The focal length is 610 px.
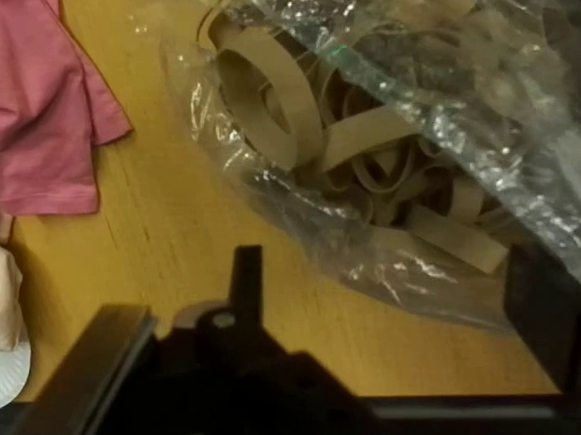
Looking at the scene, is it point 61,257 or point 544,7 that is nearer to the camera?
point 544,7

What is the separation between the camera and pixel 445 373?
46.0 cm

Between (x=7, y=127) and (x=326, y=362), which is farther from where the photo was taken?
(x=326, y=362)

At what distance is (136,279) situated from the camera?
0.49 meters

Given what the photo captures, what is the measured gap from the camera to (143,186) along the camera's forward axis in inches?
17.91

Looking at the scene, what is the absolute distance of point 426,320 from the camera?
1.458 feet

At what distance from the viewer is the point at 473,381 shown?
45.6cm

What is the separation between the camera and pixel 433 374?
464 mm

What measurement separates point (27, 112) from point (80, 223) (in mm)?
113

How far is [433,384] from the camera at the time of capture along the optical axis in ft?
1.53

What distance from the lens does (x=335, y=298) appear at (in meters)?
0.46

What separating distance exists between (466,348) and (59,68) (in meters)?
0.35

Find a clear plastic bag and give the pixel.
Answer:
[400,139]

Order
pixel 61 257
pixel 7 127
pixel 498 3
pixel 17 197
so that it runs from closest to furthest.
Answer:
1. pixel 498 3
2. pixel 7 127
3. pixel 17 197
4. pixel 61 257

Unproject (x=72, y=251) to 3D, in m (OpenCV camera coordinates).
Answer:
(-0.179, 0.028, 0.498)

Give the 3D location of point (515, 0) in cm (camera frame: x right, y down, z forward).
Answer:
(8.6, -8.3, 23.4)

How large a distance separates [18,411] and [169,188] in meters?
0.33

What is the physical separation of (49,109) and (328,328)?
0.26 m
